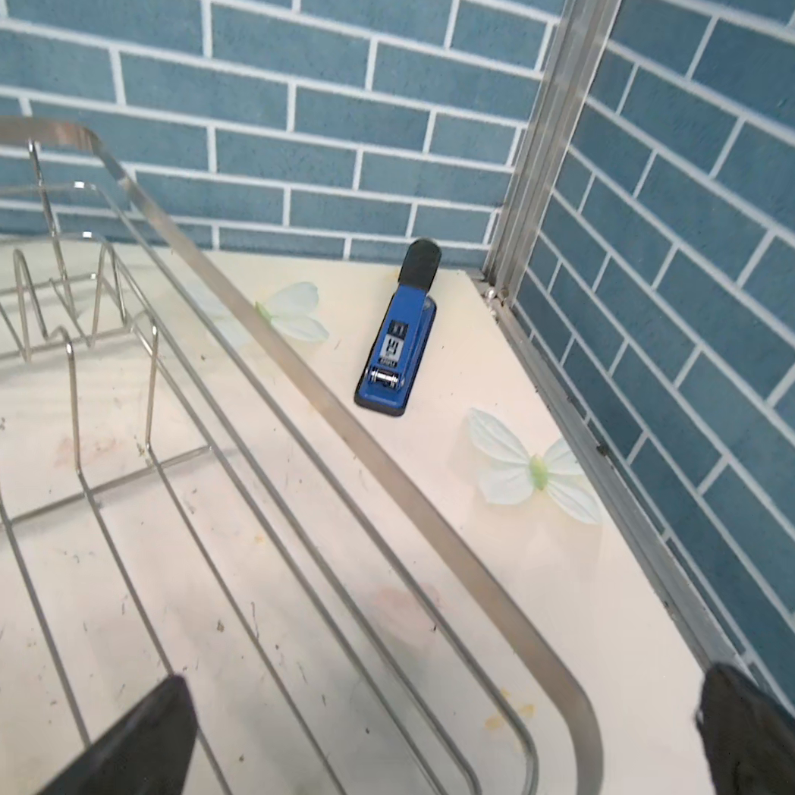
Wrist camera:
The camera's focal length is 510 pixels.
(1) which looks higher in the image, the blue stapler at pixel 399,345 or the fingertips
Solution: The blue stapler at pixel 399,345.
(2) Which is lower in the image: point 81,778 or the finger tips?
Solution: Point 81,778.
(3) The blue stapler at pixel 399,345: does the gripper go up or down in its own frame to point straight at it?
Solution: down
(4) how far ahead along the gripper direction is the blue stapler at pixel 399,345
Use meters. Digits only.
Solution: 0.272
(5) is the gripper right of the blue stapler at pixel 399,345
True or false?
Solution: True.
